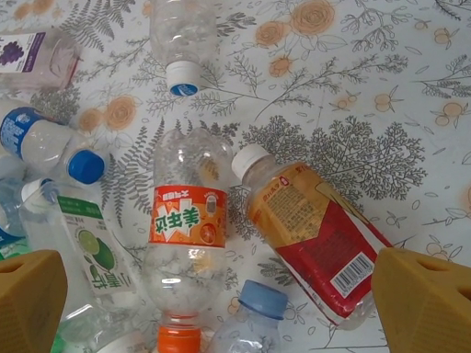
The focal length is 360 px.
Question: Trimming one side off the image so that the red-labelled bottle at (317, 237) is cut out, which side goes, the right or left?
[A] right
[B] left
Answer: A

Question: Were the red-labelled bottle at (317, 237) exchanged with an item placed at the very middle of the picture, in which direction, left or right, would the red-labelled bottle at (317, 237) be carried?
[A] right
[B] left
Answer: B

